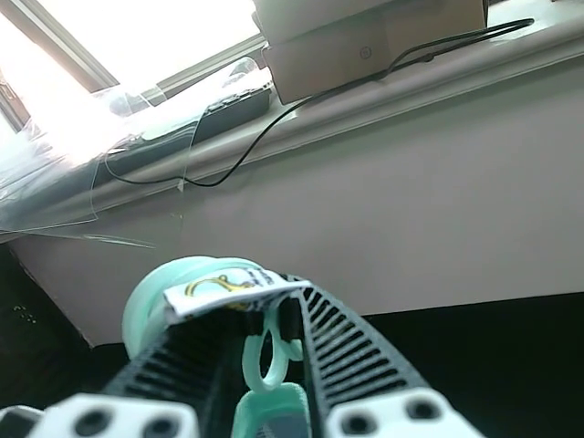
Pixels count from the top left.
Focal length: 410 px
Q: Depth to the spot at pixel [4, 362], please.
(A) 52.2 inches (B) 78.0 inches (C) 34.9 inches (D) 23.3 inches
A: D
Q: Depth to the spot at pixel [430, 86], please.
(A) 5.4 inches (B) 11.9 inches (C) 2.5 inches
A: B
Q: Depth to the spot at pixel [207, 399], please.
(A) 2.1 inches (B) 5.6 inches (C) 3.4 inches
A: C
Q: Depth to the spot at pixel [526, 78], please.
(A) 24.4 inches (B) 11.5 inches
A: B
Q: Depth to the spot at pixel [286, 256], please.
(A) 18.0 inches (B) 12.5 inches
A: A
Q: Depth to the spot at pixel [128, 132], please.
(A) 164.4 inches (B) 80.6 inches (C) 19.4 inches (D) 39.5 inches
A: C
